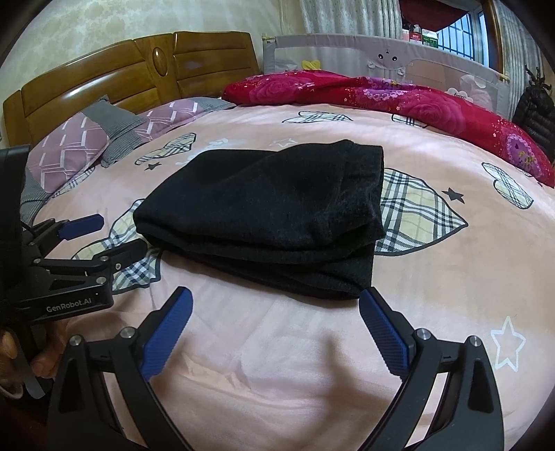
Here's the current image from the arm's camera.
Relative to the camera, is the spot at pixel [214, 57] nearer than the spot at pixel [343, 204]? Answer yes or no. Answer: No
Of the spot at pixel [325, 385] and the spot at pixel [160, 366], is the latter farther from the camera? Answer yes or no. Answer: No
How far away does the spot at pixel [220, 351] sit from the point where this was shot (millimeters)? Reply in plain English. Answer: Seen from the camera, the spot at pixel [220, 351] lies at a depth of 136 millimeters.
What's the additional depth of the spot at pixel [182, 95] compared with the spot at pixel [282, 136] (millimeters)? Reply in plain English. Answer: The spot at pixel [182, 95] sits deeper in the scene than the spot at pixel [282, 136], by 539 millimeters.
